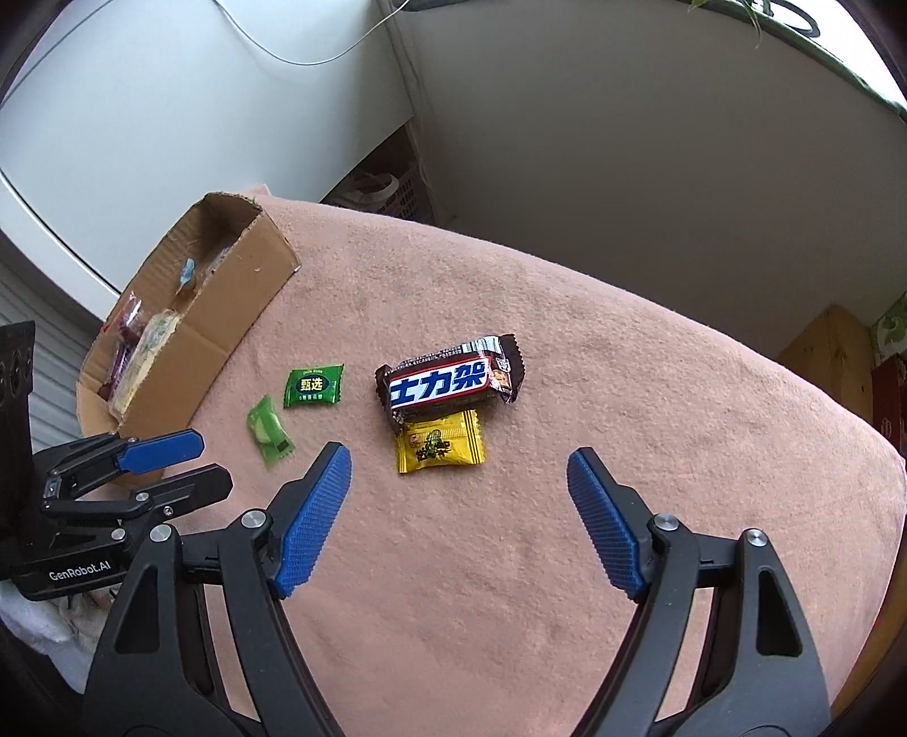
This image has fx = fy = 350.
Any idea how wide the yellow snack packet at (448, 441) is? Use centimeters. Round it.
2 cm wide.
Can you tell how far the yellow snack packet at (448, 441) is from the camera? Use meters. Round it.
Somewhere near 0.17 m.
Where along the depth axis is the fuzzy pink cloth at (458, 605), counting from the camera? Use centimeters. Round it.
14 cm or so.
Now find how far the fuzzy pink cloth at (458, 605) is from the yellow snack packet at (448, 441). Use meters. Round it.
Somewhere around 0.09 m.
